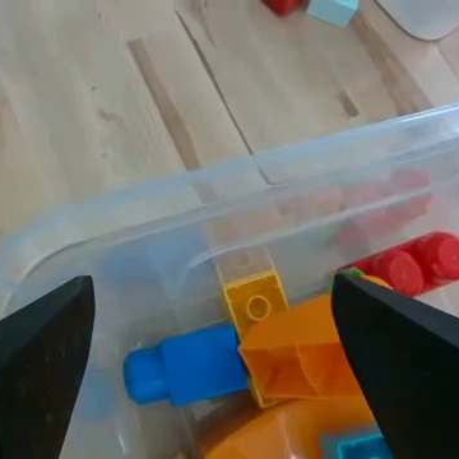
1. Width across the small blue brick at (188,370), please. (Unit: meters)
approx. 0.032 m
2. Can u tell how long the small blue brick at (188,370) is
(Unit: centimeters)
approx. 5.7 cm
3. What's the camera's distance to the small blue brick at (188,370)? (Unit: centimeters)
approx. 20.1 cm
